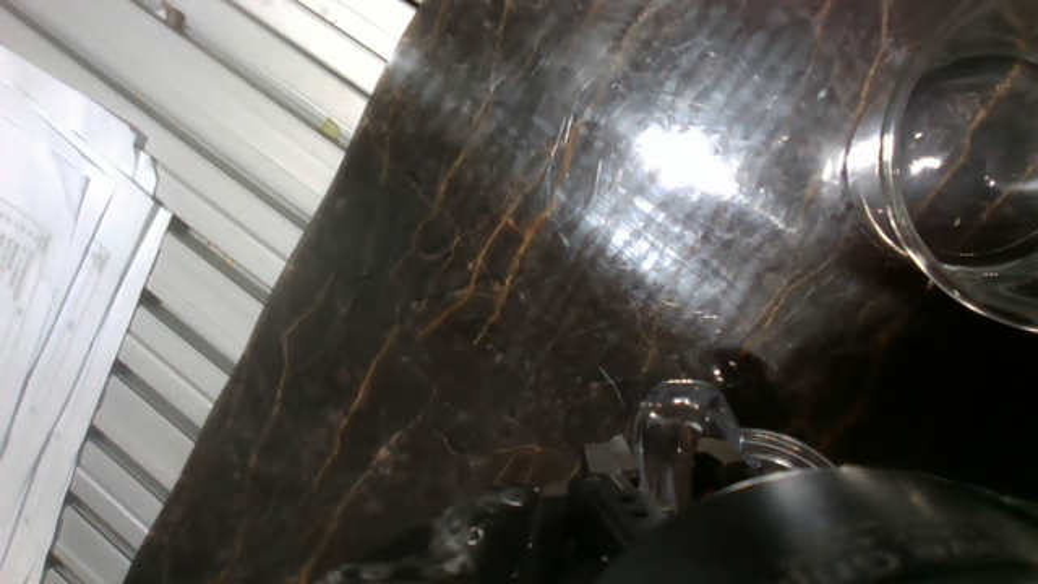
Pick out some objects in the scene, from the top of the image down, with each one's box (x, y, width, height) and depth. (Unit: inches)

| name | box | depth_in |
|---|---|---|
| clear glass bowl | [845, 0, 193, 331] | 10.5 |
| white paper sheet | [0, 47, 170, 535] | 15.6 |

